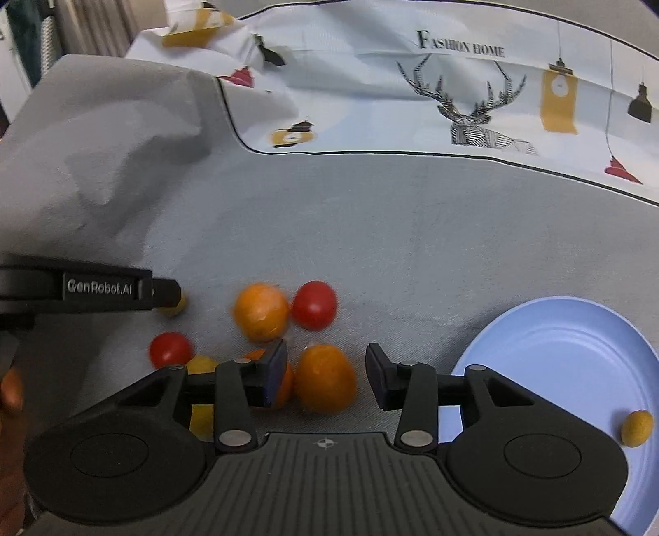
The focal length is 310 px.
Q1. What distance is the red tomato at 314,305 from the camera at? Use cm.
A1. 20.0cm

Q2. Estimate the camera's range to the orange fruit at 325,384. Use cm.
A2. 16.1cm

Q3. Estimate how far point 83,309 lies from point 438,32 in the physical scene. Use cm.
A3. 47.6cm

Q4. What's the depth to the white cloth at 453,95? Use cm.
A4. 36.2cm

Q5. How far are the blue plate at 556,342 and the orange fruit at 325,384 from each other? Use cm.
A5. 16.2cm

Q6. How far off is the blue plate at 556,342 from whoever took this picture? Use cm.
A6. 16.8cm

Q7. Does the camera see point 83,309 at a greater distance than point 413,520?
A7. yes

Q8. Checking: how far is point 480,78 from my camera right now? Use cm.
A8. 33.1cm

